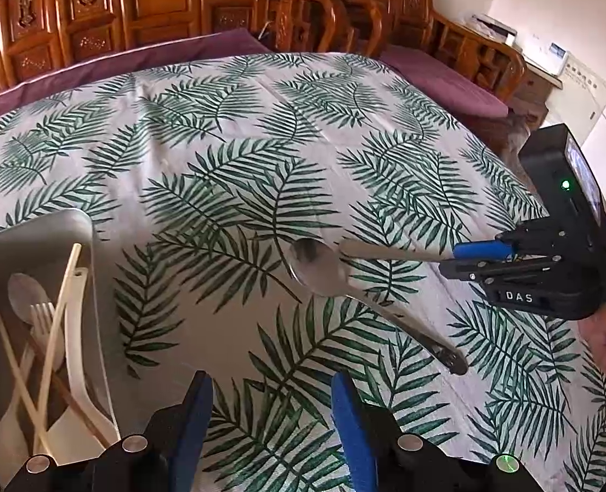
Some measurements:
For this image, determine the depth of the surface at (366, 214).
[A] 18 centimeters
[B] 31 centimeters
B
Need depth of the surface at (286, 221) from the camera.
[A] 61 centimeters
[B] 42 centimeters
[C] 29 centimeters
C
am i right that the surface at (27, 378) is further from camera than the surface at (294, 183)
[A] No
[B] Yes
A
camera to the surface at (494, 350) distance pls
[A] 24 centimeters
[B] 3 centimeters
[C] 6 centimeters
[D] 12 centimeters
A
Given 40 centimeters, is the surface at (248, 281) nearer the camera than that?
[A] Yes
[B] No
A
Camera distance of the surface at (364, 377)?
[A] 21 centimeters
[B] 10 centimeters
A
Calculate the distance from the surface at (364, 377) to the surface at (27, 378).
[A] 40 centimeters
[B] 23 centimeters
B
